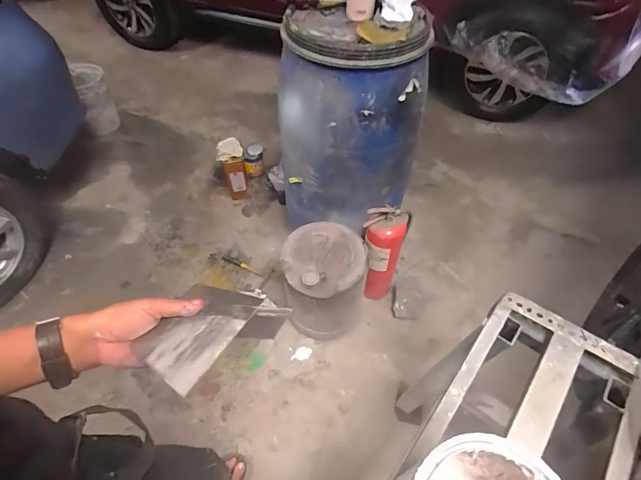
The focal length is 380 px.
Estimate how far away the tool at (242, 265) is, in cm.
190.0
